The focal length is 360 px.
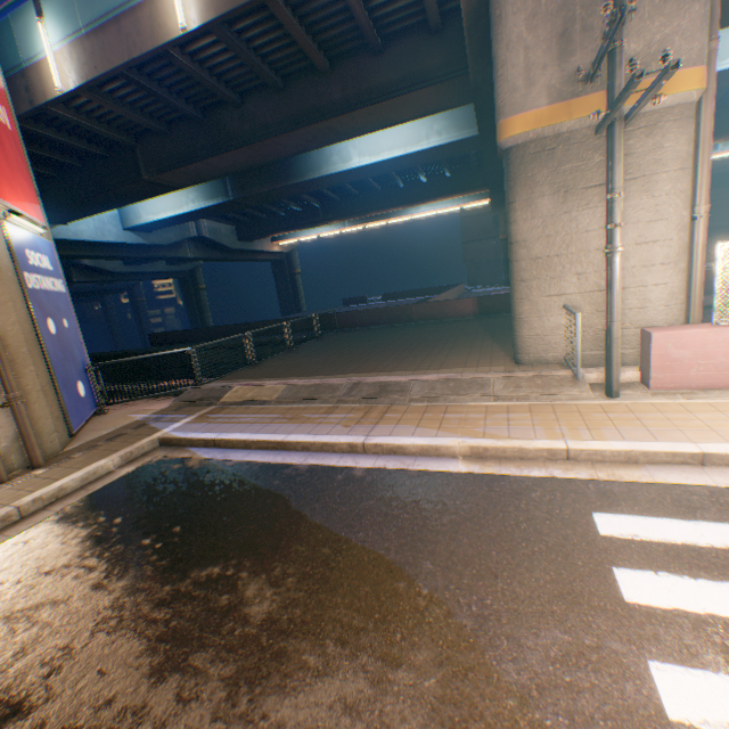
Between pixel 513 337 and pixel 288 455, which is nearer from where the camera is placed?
pixel 288 455

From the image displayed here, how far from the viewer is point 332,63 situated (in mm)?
11641

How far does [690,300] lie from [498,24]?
6397 mm

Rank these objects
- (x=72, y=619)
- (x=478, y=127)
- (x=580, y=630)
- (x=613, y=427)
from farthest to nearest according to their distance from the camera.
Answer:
(x=478, y=127)
(x=613, y=427)
(x=72, y=619)
(x=580, y=630)

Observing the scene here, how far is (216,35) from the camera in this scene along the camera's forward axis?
9703 millimetres

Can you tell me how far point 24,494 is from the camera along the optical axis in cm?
553

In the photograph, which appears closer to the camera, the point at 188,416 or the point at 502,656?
the point at 502,656

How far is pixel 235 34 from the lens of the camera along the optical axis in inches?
400

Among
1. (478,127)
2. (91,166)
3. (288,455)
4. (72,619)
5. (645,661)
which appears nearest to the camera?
(645,661)

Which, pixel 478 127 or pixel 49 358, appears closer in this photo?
pixel 49 358

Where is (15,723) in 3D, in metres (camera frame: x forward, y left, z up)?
(2.51, 2.41, -2.48)

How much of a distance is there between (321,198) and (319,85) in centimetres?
1764

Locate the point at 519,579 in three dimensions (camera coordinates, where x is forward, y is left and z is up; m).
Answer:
(3.10, -1.32, -1.82)

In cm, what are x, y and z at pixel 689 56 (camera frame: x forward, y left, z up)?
(597, -533, 505)

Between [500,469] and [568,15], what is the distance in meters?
7.80

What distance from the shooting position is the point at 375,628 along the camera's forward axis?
2840 millimetres

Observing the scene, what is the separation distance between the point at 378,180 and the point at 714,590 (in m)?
28.2

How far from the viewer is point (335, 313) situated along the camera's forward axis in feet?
62.9

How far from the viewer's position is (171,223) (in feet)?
77.1

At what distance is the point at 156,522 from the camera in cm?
470

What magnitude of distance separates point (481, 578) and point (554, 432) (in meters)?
2.75

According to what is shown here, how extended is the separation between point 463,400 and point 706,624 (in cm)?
453

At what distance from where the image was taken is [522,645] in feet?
8.41
